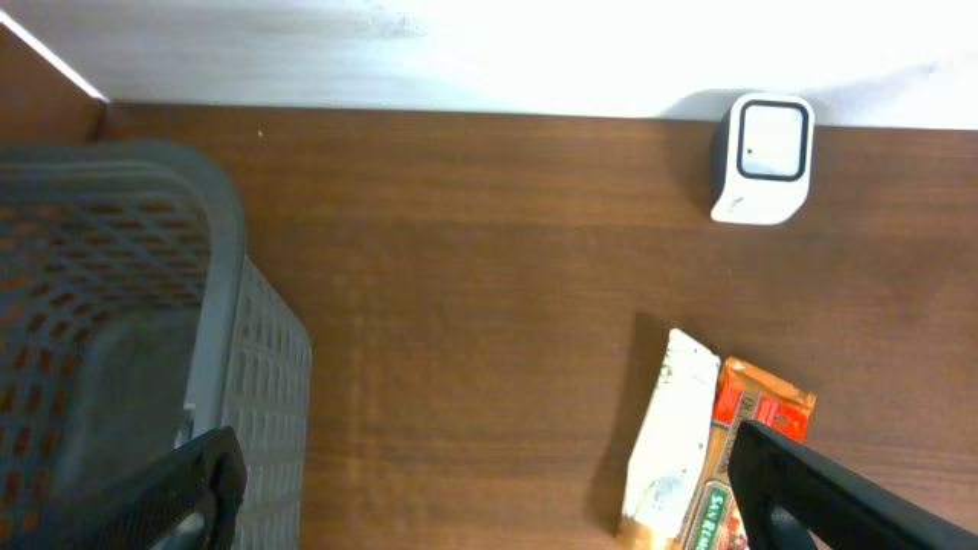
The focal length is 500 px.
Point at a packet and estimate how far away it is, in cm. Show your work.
Pixel: (667, 459)
Edges: (639, 434), (704, 455)
Span in pixels = sqrt((704 - 639)^2 + (455 - 434)^2) = 68 px
True span ≈ 6.2 cm
Depth = focal length * true span / span in pixels = 500 * 6.2 / 68 = 45.6 cm
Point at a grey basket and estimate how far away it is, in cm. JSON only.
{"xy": [155, 338], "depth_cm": 52.7}
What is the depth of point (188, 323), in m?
0.53
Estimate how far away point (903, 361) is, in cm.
53.5
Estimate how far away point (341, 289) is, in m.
0.56
